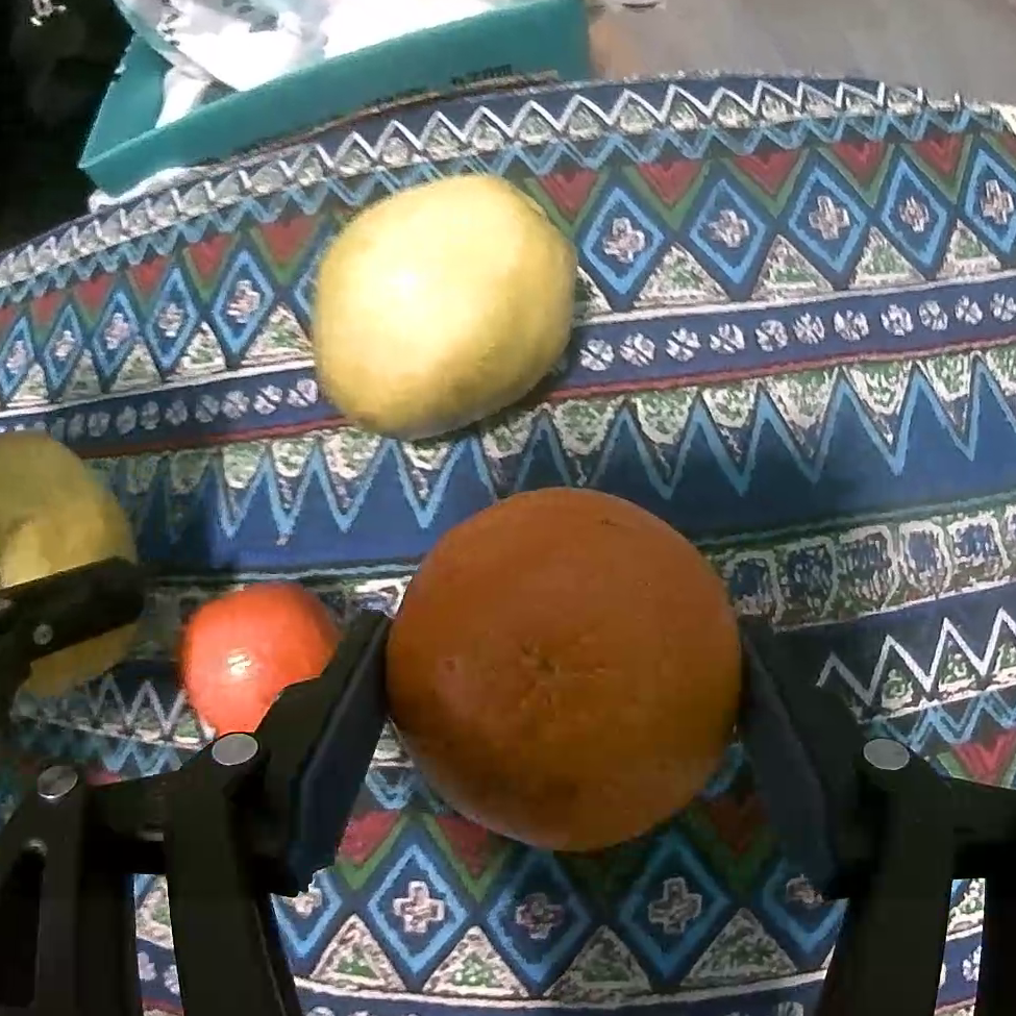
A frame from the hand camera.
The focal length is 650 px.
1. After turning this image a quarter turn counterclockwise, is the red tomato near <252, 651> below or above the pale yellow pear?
below
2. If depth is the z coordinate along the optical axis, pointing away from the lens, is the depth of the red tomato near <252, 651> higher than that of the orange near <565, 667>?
yes
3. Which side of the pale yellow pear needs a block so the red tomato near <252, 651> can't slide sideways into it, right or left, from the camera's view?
left
